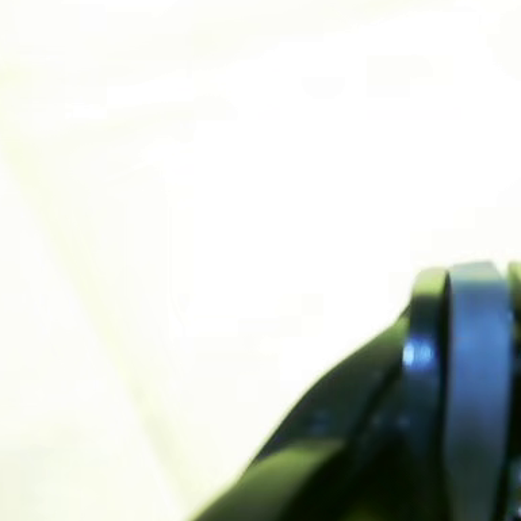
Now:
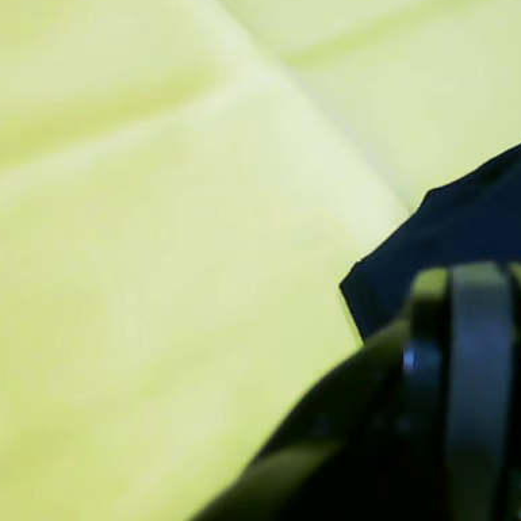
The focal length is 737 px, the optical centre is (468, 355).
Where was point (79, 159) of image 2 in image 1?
[349, 39]
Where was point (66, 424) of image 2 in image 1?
[320, 289]
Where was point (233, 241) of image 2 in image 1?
[480, 143]
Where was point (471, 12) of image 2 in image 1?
out of view
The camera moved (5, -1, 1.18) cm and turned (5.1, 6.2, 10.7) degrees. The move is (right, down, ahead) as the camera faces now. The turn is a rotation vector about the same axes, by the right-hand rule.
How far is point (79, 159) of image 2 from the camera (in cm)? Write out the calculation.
Match in image 1: (349, 39)
Lens distortion: small
Corrected for the turn = (349, 39) rotated by (-5.1, -6.2, -10.7) degrees = (220, 141)
Parallax in x = 220 - 79 = 141 px
Pixels from centre = 220 - 468 = -248 px
Depth = (focal length * move right - pixels from centre * move ahead) / parallax = (737 * 5 - (-248) * 1.18) / 141 = (3685 - (-292.64)) / 141 = 3977.64 / 141 = 28.2 cm
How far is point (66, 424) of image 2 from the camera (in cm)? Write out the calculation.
Match in image 1: (320, 289)
Lens distortion: small
Corrected for the turn = (320, 289) rotated by (-5.1, -6.2, -10.7) degrees = (232, 390)
Parallax in x = 232 - 66 = 166 px
Pixels from centre = 232 - 468 = -236 px
Depth = (focal length * move right - pixels from centre * move ahead) / parallax = (737 * 5 - (-236) * 1.18) / 166 = (3685 - (-278.48)) / 166 = 3963.48 / 166 = 23.9 cm
